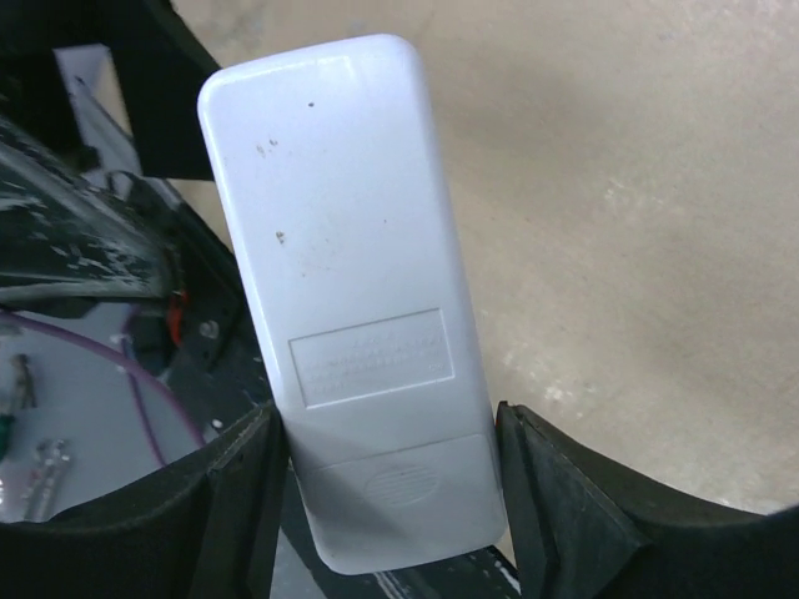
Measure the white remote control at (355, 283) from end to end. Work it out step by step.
Physical size: about 12.5 cm
Endpoints: (301, 50), (420, 563)
Size in the image = sqrt((420 - 301)^2 + (563 - 50)^2) = 527 px
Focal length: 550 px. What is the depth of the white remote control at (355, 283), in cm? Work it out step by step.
Distance from the camera = focal length * physical size / size in the image = 550 * 12.5 / 527 = 13.0 cm
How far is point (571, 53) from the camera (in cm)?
25.2
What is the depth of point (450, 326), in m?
0.127
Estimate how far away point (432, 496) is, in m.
0.131
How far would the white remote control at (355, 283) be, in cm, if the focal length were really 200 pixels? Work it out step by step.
Distance from the camera = focal length * physical size / size in the image = 200 * 12.5 / 527 = 4.7 cm
